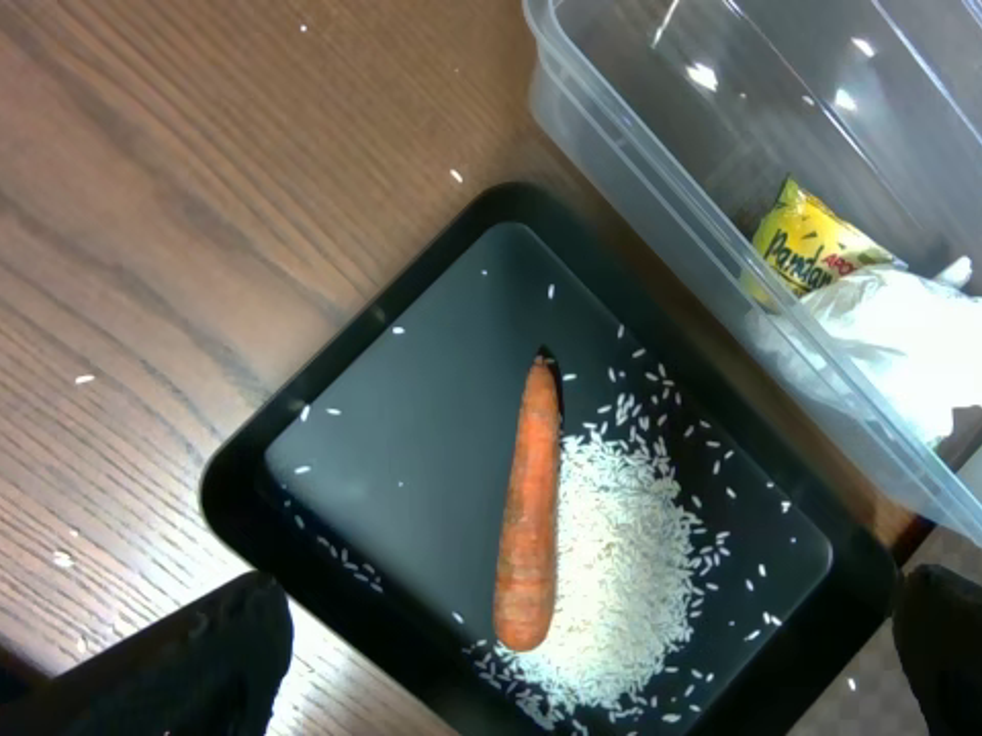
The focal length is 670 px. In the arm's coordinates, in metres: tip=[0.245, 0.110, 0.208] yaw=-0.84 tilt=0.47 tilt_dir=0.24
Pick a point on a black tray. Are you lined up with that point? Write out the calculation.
Black tray: pixel (387, 503)
Spot straight below the gripper: (474, 418)
Gap right in the image ≈ -0.039 m
Gap up in the image ≈ -0.038 m
Image right, in the arm's axes = (cos(yaw), sin(yaw)) = (cos(-0.84), sin(-0.84)) = (0.667, -0.745)
Image up, in the arm's axes = (-sin(yaw), cos(yaw)) = (0.745, 0.667)
Move = gap right · image right + gap up · image up = -0.039 · (0.667, -0.745) + (-0.038) · (0.745, 0.667) = (-0.054, 0.004) m
Target = tip + move = (0.245, 0.110) + (-0.054, 0.004) = (0.191, 0.114) m
Length of the move = √((-0.054)² + 0.004²) = 0.054 m
Lined up (within 0.02 m)? 0.054 ≥ 0.02, so no
